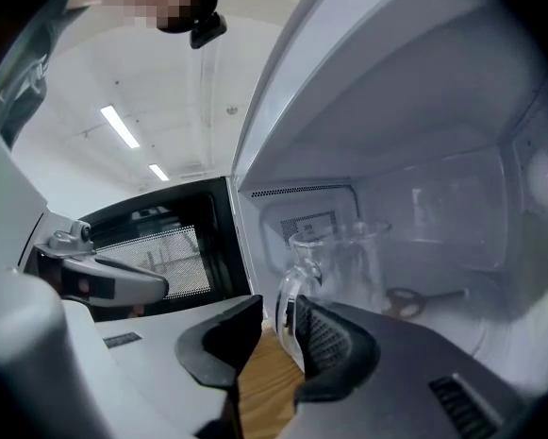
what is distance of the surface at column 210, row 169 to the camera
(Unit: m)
5.083
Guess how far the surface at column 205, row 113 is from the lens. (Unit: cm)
273.2
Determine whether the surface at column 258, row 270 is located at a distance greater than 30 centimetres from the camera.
no
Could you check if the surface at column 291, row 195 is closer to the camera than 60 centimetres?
yes
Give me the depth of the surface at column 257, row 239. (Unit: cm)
21.2
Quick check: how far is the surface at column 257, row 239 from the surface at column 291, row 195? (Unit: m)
0.091
